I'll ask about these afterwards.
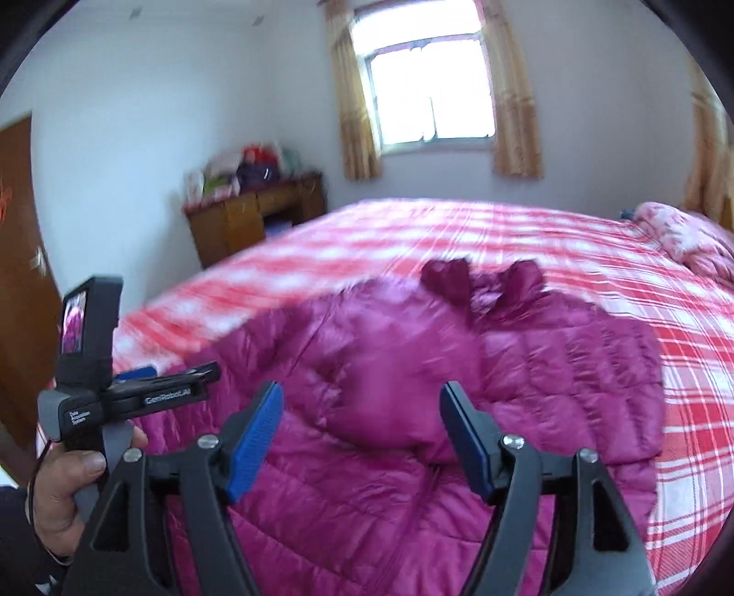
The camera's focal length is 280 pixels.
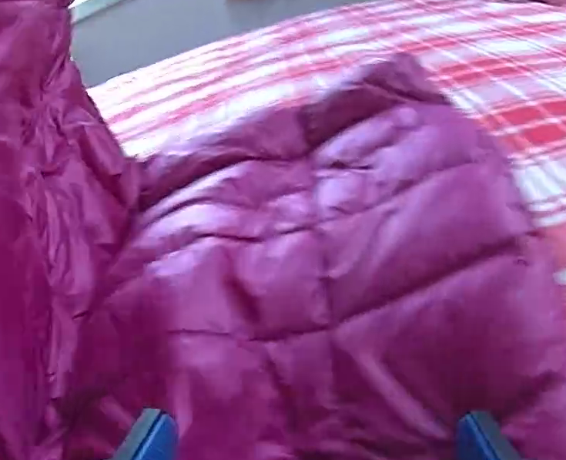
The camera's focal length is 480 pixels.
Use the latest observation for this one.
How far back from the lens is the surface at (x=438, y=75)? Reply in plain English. The distance between the camera and the surface at (x=438, y=75) comes out to 47.6 centimetres.
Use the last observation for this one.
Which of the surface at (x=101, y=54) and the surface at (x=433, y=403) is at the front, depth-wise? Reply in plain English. For the surface at (x=101, y=54) versus the surface at (x=433, y=403), closer to the camera is the surface at (x=433, y=403).
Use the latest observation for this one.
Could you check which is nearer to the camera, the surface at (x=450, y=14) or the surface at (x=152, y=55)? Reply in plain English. Between the surface at (x=450, y=14) and the surface at (x=152, y=55), the one that comes first in depth is the surface at (x=450, y=14).
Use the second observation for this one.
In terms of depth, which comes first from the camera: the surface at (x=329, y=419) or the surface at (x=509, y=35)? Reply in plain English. Of the surface at (x=329, y=419) and the surface at (x=509, y=35), the one in front from the camera's view is the surface at (x=329, y=419).
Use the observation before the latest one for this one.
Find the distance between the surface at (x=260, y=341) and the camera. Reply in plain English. The surface at (x=260, y=341) lies at roughly 33.0 centimetres from the camera.
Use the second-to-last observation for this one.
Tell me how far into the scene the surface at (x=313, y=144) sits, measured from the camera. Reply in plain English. The camera is separated from the surface at (x=313, y=144) by 232.7 centimetres.
